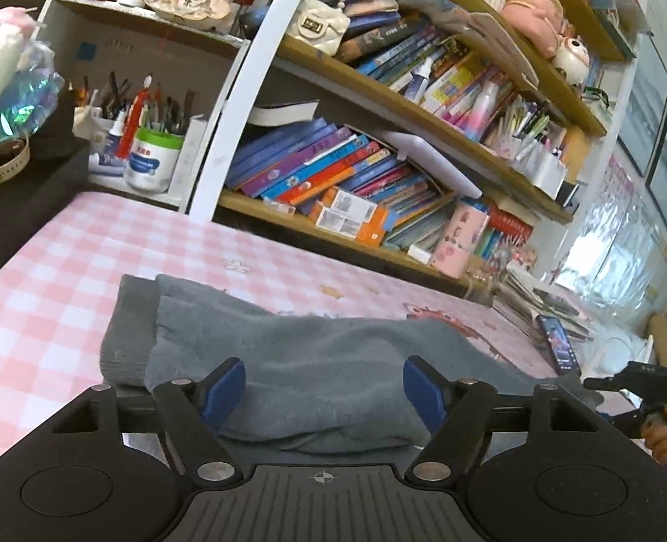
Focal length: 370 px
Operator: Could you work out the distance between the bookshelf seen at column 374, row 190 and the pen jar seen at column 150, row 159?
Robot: Just about 44.0 centimeters.
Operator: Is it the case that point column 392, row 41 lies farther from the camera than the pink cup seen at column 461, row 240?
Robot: No
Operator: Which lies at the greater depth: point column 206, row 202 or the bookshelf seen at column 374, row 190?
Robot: It would be the bookshelf seen at column 374, row 190.
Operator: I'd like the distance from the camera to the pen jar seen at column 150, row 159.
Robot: The camera is 54.6 centimeters from the pen jar seen at column 150, row 159.
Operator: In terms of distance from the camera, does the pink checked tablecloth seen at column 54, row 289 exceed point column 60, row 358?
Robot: Yes
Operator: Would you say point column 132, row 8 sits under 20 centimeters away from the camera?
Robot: No
